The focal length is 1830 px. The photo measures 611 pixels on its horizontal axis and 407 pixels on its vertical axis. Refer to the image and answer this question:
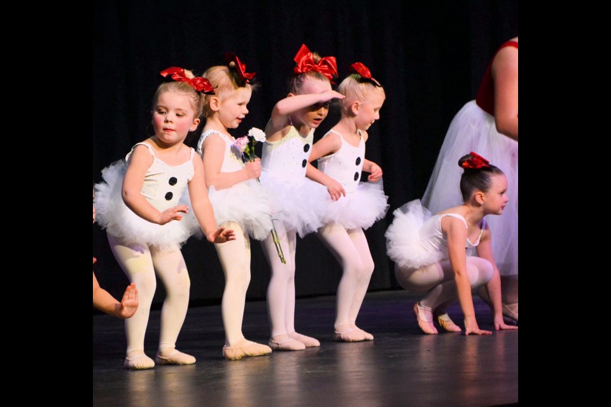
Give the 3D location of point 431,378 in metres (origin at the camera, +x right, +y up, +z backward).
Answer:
(0.40, -0.56, -5.84)

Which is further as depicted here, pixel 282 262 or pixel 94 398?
pixel 282 262

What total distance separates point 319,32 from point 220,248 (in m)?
5.82

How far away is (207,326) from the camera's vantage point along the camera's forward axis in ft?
31.4

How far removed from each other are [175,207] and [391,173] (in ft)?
25.5

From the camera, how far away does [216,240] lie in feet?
21.6

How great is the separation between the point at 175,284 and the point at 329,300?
5.84 meters

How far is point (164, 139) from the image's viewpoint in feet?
22.0

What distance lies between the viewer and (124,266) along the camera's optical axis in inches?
265

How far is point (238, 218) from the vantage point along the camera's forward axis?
711cm

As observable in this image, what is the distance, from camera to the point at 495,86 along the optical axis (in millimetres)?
6004

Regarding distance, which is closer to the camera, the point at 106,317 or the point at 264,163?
the point at 264,163

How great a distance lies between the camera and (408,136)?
556 inches

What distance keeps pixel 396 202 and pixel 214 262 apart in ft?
7.72

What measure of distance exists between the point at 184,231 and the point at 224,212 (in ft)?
0.75

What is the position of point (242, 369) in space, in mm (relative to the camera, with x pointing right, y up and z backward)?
(-221, -587, -6437)

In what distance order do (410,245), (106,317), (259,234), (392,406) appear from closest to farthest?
(392,406), (259,234), (410,245), (106,317)

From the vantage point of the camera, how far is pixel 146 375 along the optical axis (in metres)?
6.29

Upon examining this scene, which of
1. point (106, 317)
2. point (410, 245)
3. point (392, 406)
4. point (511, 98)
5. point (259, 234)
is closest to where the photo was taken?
point (392, 406)

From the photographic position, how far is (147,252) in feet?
22.1

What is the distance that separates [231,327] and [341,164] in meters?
1.54

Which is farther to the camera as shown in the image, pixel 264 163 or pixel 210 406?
pixel 264 163

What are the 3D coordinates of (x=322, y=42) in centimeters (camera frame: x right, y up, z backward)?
(12, 114, -1286)
